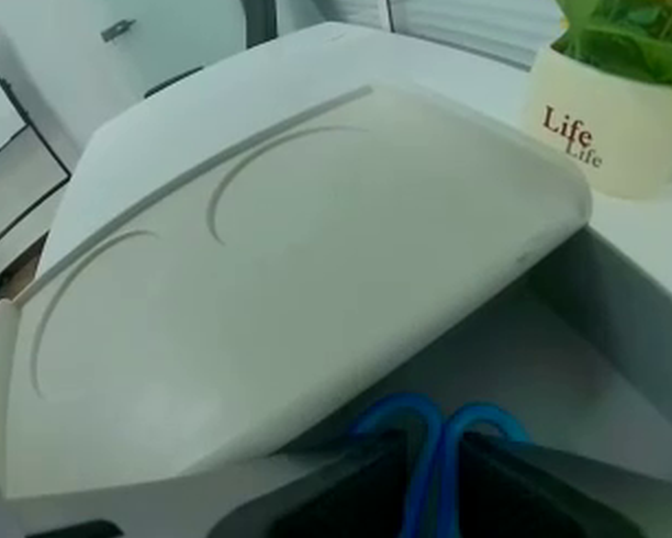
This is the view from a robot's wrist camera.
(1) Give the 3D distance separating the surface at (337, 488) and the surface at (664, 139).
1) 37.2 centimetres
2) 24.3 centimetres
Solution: 2) 24.3 centimetres
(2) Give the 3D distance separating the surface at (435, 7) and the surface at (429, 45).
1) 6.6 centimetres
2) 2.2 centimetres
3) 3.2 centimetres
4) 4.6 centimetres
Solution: 1) 6.6 centimetres
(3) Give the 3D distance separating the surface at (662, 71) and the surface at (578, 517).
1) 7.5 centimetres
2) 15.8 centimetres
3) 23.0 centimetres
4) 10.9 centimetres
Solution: 3) 23.0 centimetres
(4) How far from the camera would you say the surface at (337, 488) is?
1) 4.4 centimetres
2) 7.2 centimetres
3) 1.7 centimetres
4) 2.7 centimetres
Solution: 2) 7.2 centimetres
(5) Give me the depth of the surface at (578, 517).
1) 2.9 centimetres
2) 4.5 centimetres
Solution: 2) 4.5 centimetres
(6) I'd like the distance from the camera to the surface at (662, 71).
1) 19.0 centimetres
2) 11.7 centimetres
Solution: 2) 11.7 centimetres
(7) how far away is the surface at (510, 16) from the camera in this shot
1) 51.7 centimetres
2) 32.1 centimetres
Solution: 2) 32.1 centimetres
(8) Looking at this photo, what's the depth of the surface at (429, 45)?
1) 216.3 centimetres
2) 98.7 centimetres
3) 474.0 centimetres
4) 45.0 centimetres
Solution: 4) 45.0 centimetres
